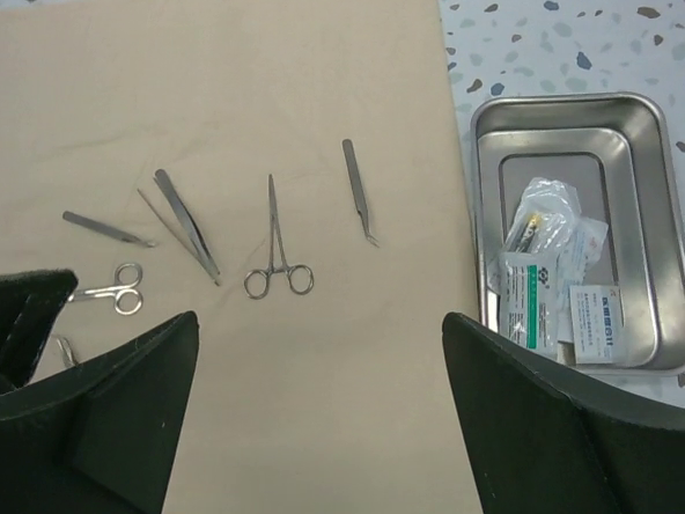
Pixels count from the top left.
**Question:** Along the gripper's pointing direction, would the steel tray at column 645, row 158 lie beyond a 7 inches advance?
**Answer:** yes

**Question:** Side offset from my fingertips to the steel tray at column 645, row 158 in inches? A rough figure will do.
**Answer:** right: 11 inches

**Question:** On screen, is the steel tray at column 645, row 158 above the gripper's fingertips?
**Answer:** yes

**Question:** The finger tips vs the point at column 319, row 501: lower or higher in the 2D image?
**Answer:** higher

